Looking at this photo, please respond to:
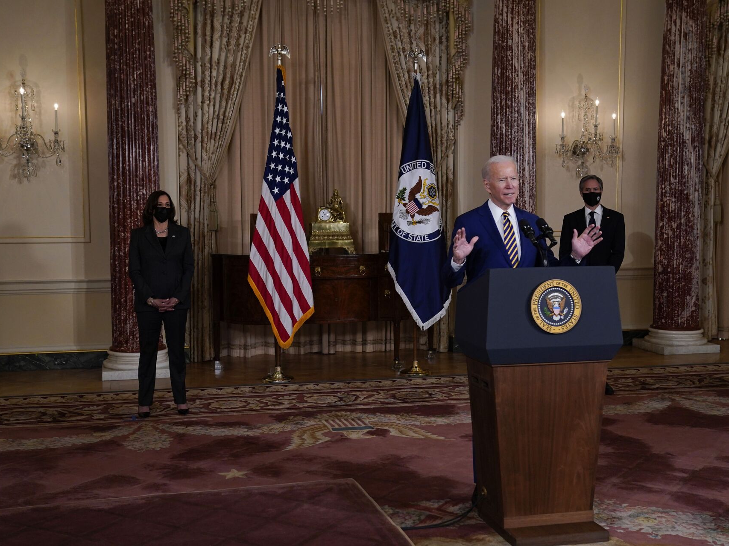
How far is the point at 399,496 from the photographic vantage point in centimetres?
370

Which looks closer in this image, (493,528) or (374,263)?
(493,528)

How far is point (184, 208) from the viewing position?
7678 millimetres

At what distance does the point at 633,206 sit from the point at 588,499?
21.3ft

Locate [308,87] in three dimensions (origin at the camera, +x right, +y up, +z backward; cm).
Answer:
(-63, 210, -816)

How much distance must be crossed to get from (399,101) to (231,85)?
1.89 m

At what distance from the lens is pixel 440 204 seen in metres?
8.10

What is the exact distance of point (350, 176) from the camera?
8258mm

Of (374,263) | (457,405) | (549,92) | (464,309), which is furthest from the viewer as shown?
(549,92)

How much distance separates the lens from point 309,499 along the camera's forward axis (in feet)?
11.1

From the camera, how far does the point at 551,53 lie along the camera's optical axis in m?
8.52

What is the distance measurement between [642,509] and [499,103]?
5.22 meters

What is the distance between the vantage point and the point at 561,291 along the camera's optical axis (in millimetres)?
2866

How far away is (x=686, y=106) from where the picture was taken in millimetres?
8081

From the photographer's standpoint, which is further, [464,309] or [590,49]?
[590,49]

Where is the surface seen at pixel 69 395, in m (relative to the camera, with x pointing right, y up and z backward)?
(-2.50, -1.04, -6.14)

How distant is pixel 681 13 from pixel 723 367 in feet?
12.9

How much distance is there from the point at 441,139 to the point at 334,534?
19.6ft

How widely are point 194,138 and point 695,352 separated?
5981mm

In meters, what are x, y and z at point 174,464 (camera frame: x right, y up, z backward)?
(-1.12, -1.13, -4.25)

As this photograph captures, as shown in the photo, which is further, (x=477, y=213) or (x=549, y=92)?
(x=549, y=92)

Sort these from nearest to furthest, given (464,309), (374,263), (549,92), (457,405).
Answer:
1. (464,309)
2. (457,405)
3. (374,263)
4. (549,92)

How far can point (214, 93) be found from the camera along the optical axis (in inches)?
303
